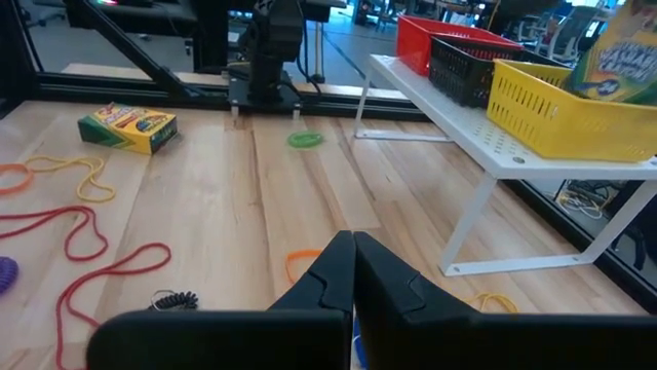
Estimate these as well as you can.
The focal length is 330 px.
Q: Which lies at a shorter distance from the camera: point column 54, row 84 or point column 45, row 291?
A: Point column 45, row 291
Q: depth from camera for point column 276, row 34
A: 51.3 cm
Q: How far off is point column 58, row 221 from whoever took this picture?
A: 32.0 cm
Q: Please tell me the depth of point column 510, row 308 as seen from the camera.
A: 32.3 cm
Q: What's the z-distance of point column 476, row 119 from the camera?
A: 34.4 cm
